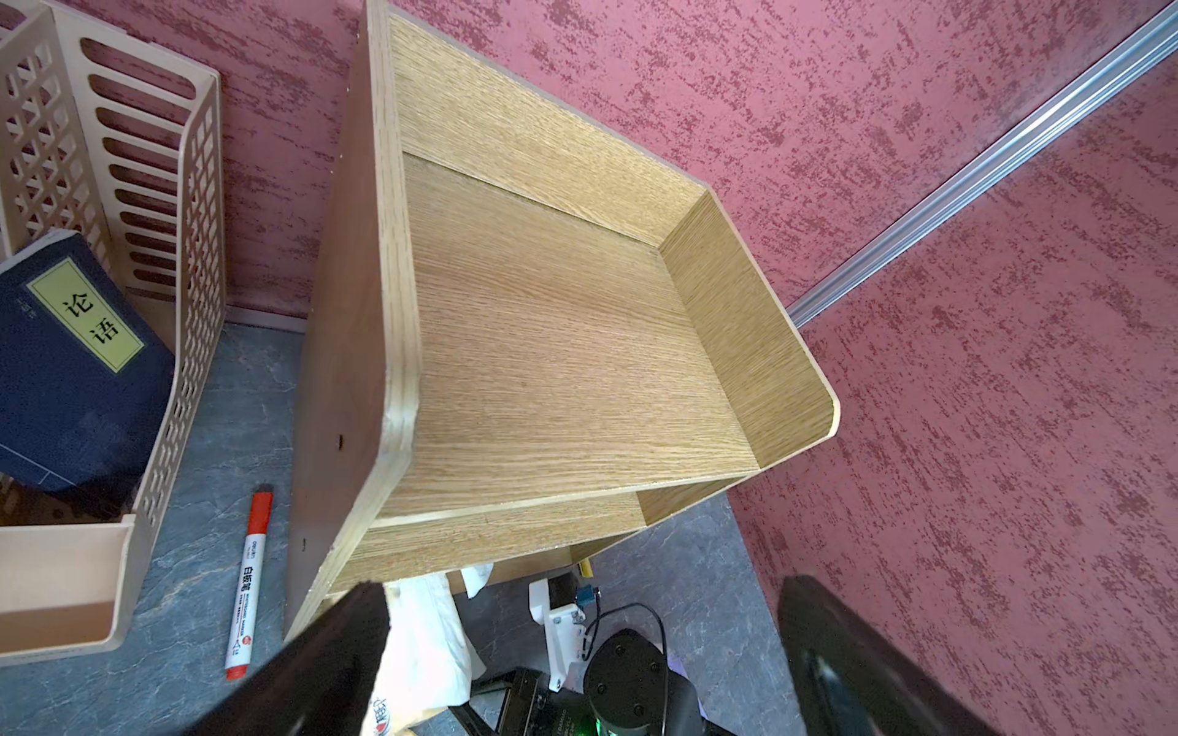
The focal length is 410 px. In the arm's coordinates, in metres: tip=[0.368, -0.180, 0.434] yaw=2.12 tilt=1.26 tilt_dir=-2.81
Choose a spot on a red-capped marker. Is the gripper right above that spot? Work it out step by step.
Red-capped marker: pixel (264, 499)
Where the gripper would land: (438, 664)
Gap right in the picture ≈ -0.110 m
Gap up in the picture ≈ 0.153 m
Picture right, in the arm's axes = (cos(yaw), sin(yaw)) = (cos(2.12), sin(2.12)) = (-0.522, 0.853)
Picture up, in the arm's axes = (-sin(yaw), cos(yaw)) = (-0.853, -0.522)
Move = gap right × picture right + gap up × picture up = -0.110 × (-0.522, 0.853) + 0.153 × (-0.853, -0.522) = (-0.073, -0.174) m
Goal = tip + move = (0.368, -0.180) + (-0.073, -0.174) = (0.295, -0.354) m
Distance to move = √((-0.073)² + (-0.174)²) = 0.189 m
Lined up (within 0.02 m)? 0.189 ≥ 0.02, so no
